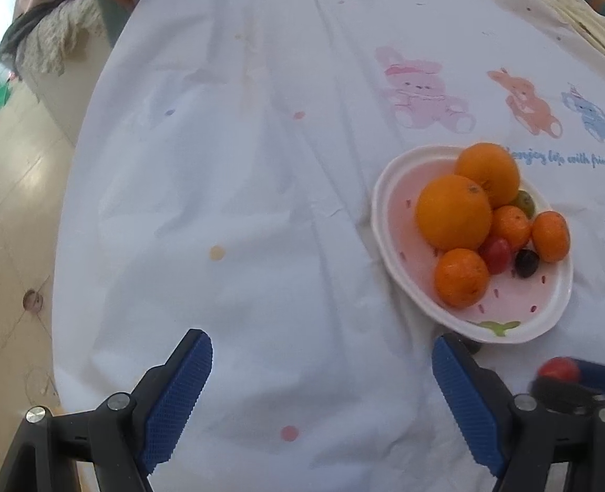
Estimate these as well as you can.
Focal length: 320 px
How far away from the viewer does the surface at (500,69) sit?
37 centimetres
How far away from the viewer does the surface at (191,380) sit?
9 centimetres
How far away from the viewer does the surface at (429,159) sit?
28 centimetres
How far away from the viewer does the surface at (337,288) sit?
22 centimetres
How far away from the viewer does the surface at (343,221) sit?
25 centimetres
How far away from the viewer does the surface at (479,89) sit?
35 centimetres
